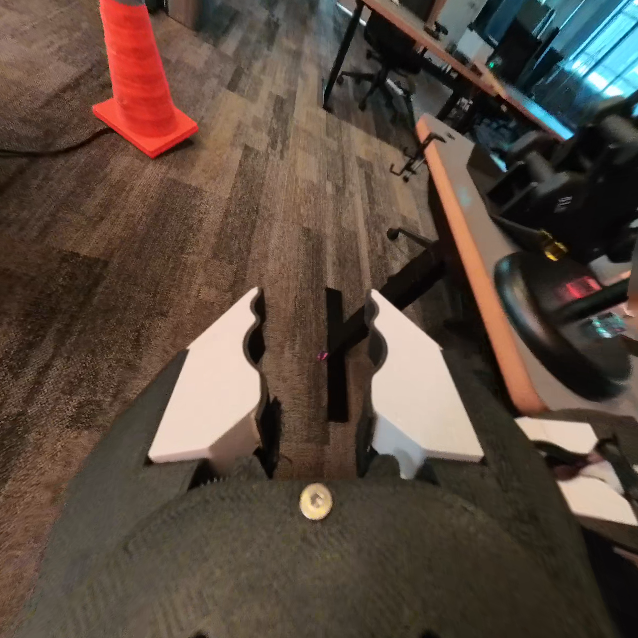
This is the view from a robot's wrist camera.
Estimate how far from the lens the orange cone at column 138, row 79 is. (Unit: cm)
98.0 centimetres
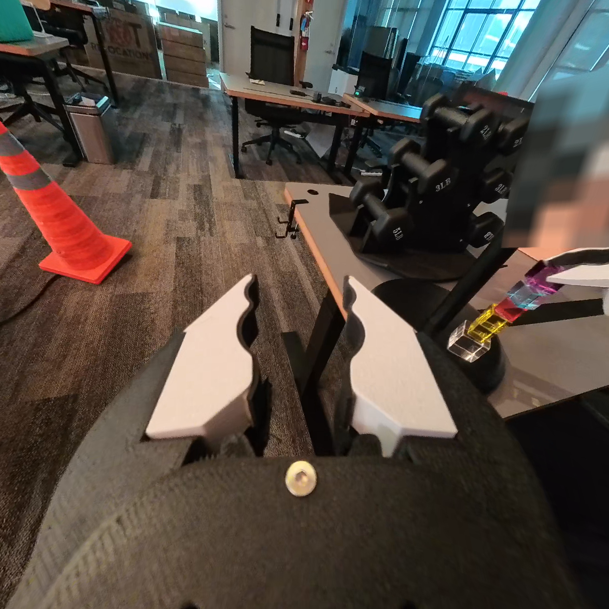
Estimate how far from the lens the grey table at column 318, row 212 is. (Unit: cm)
69.4 centimetres
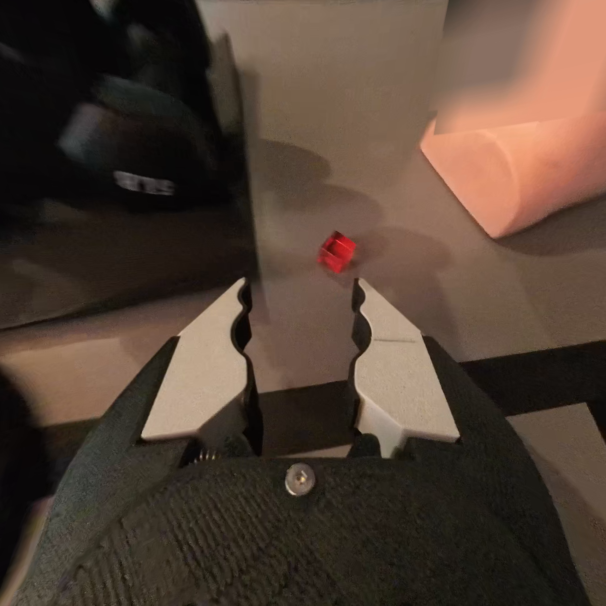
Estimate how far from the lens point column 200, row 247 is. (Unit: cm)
24.0 centimetres
